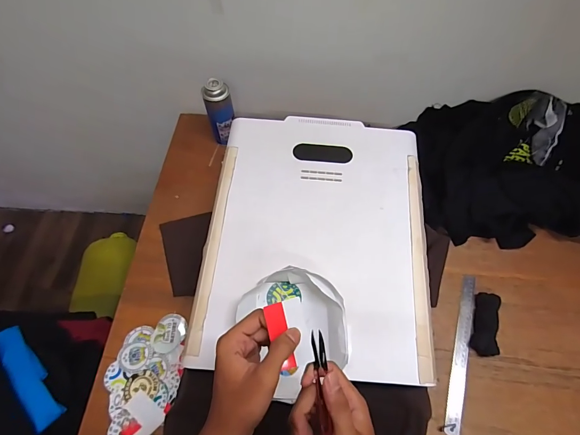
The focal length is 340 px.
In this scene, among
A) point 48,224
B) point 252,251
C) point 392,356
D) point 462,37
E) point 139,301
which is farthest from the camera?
point 48,224

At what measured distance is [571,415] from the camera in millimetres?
634

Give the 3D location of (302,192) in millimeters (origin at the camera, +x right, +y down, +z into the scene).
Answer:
(26, -49, 669)

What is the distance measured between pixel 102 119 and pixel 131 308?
136.9 cm

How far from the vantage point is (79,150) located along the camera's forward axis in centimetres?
172.8

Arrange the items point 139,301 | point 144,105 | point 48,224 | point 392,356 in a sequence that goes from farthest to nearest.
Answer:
1. point 144,105
2. point 48,224
3. point 139,301
4. point 392,356

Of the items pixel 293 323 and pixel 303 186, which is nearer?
pixel 293 323

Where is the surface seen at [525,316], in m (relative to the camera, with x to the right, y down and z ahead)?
(0.524, 0.221, 0.724)

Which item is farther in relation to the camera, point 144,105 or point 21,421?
point 144,105

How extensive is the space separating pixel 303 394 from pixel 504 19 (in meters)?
0.93

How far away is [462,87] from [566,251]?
49.3 centimetres

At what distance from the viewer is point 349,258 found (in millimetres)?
611

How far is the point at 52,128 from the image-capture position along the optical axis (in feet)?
5.39

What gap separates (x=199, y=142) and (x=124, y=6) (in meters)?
1.21

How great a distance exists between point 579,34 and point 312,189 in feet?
2.29

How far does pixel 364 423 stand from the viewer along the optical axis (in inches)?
13.35

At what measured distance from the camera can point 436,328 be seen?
2.350 feet

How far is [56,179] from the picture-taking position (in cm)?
171.9

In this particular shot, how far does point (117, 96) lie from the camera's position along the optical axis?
175.7 cm

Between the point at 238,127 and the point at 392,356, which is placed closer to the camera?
the point at 392,356

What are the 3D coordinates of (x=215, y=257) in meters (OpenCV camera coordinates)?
(-0.131, 0.071, 0.606)

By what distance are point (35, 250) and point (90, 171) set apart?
0.44m

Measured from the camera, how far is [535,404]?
64.8cm
